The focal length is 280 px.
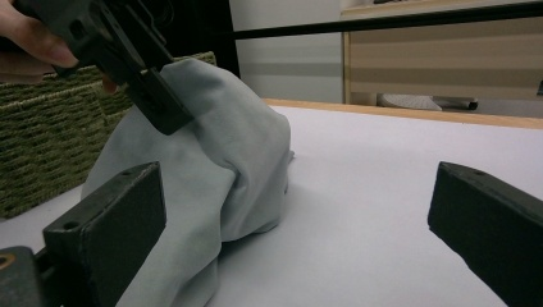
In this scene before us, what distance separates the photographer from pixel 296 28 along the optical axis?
1.238 metres

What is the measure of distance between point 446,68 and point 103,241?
1.514 metres

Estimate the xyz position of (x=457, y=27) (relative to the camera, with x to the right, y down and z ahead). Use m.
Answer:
(0.788, -0.533, 1.158)

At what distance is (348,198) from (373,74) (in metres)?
1.344

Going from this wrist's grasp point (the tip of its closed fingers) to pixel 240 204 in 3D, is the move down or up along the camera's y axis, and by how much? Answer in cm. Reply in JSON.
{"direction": "down", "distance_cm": 2.8}

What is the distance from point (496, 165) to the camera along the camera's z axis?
11.45 inches

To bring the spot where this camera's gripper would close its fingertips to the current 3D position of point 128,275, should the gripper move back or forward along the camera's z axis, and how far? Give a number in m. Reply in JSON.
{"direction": "back", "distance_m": 0.041}

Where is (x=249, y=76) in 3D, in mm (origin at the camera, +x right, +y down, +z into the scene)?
(-141, -521, 1850)

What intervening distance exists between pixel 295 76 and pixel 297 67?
5.7 cm

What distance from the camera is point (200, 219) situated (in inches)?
6.92

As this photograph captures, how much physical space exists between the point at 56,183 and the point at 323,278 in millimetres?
351

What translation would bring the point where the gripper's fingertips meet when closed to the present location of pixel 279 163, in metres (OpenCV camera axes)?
(-0.001, -0.001, 0.124)

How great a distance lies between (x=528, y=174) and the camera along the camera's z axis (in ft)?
0.887

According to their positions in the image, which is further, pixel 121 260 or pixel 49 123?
pixel 49 123

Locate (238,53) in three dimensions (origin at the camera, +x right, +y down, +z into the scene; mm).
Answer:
(-206, -665, 1820)

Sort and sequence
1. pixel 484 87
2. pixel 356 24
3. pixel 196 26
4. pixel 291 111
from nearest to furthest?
1. pixel 291 111
2. pixel 356 24
3. pixel 484 87
4. pixel 196 26

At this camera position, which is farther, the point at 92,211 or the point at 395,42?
the point at 395,42

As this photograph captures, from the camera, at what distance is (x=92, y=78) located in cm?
58.1

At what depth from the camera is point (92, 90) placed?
0.369 meters

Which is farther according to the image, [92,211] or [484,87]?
[484,87]

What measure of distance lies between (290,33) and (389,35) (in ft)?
1.583

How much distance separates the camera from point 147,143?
0.657 ft

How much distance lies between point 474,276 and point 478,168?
0.150 metres

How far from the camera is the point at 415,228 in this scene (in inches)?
9.01

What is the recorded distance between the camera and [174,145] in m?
0.199

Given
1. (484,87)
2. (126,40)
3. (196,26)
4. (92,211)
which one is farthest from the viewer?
(196,26)

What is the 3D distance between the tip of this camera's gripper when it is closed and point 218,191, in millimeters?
88
